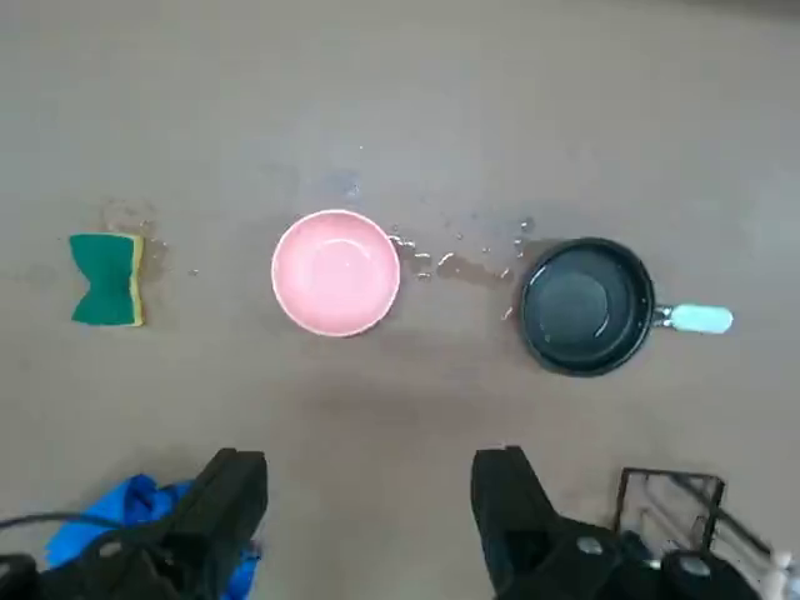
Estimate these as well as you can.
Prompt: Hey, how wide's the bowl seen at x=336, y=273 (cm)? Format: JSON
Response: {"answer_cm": 13.8}

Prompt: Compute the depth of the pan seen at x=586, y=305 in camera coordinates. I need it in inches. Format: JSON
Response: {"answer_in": 23.0}

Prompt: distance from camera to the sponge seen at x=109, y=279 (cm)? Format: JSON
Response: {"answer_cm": 53.3}

